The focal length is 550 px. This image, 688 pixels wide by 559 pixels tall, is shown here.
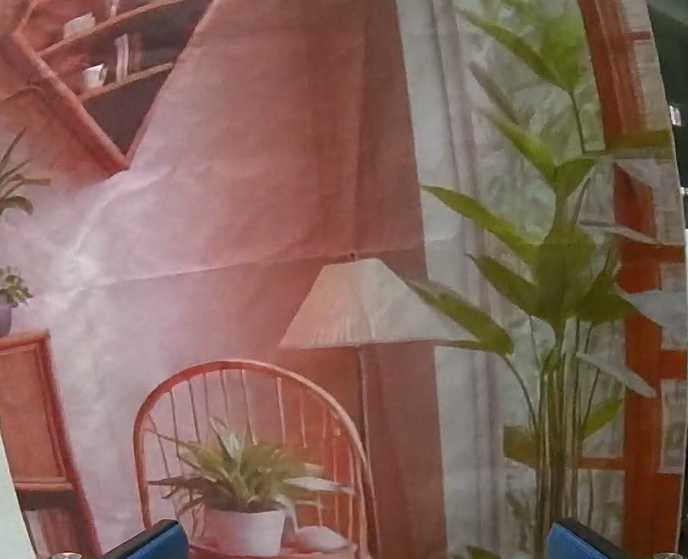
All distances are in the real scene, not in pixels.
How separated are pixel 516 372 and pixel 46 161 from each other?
0.884 m

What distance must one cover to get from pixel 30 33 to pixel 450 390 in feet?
3.438

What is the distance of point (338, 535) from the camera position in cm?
82.2

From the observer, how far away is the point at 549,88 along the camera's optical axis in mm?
750

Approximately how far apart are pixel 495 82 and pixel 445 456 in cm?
56.8

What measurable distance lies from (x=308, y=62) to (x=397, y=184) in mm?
242

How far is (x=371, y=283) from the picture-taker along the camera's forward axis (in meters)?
0.799

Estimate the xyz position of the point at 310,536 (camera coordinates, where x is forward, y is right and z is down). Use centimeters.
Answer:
(83.0, -6.0, 41.6)

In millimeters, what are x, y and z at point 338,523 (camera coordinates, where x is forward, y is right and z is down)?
(821, -12, 389)

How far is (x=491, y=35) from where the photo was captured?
2.501 ft

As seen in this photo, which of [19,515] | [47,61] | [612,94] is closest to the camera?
[612,94]

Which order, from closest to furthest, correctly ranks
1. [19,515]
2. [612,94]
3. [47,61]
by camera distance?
[612,94]
[47,61]
[19,515]

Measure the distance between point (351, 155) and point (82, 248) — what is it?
0.480m

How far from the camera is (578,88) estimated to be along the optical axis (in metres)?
0.742

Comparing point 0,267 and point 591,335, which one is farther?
point 0,267

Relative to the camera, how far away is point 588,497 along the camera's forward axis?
0.740 meters

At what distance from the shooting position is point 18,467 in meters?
0.925

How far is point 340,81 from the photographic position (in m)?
0.802

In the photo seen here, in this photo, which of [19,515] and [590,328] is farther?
[19,515]

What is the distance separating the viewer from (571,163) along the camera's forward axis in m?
0.746

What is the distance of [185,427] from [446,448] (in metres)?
0.424

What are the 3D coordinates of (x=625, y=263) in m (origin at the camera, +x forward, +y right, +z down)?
(0.731, 0.406, -0.038)
